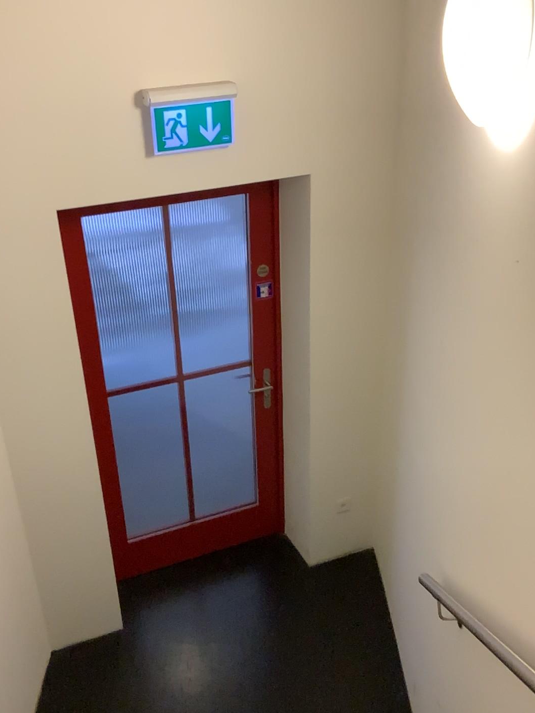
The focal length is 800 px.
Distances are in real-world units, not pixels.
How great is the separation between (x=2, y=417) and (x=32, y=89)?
1.24 metres

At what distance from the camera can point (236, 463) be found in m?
4.28

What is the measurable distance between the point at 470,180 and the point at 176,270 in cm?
171

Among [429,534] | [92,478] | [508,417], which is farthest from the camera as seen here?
[92,478]

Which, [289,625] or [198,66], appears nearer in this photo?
[198,66]

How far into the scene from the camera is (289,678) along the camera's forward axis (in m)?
3.59

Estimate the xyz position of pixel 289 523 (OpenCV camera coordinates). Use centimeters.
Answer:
(12, 90, 429)

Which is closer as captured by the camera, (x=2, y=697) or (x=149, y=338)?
(x=2, y=697)

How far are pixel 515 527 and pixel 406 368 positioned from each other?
1409 mm

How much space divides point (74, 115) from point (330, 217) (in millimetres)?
1134

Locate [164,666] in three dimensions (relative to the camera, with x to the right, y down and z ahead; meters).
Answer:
(-0.48, 1.44, 3.67)

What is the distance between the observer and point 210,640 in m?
3.83

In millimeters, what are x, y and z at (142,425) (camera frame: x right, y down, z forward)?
(-617, 339, 3941)

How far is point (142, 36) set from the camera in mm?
2817

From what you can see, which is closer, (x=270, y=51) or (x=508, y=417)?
(x=508, y=417)

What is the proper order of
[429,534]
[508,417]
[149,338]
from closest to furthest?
[508,417], [429,534], [149,338]

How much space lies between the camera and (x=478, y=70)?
1830mm

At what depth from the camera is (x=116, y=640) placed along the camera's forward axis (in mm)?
3837

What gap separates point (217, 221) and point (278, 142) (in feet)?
1.92

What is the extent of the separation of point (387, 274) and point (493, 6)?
1.83 metres

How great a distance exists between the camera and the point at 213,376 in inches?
159

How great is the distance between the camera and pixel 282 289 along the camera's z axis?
3826 mm

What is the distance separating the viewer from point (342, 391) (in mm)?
3808
